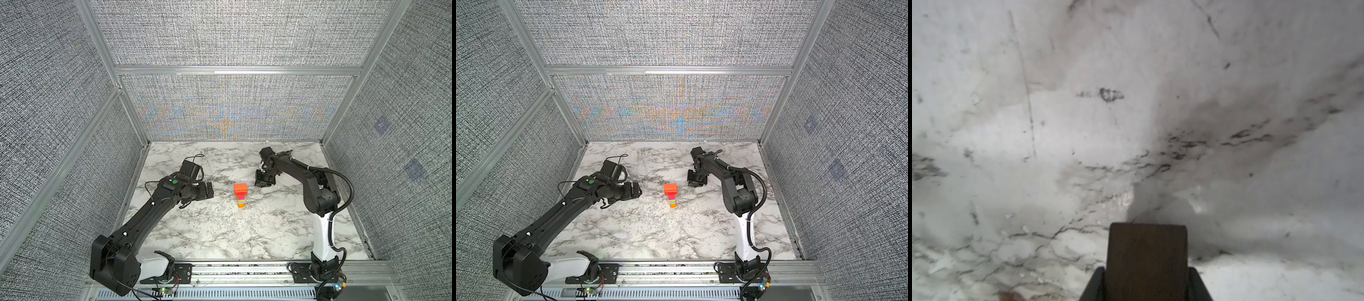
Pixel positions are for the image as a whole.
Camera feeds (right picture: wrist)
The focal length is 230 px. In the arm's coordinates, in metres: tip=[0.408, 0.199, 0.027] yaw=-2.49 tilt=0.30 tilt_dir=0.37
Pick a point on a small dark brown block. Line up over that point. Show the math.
Small dark brown block: at (1147, 254)
Going straight down, the gripper lands at: (1144, 280)
Offset right in the image ≈ 0.003 m
Offset up in the image ≈ 0.018 m
Image right, in the arm's axes = (cos(yaw), sin(yaw)) = (cos(-2.49), sin(-2.49)) = (-0.795, -0.606)
Image up, in the arm's axes = (-sin(yaw), cos(yaw)) = (0.606, -0.795)
Move = offset right · image right + offset up · image up = 0.003 · (-0.795, -0.606) + 0.018 · (0.606, -0.795) = (0.009, -0.016) m
Goal = tip + move = (0.408, 0.199) + (0.009, -0.016) = (0.417, 0.183) m
Length of the move = √(0.009² + (-0.016)²) = 0.018 m
Lined up already (within 0.02 m)? 0.018 < 0.02, so yes
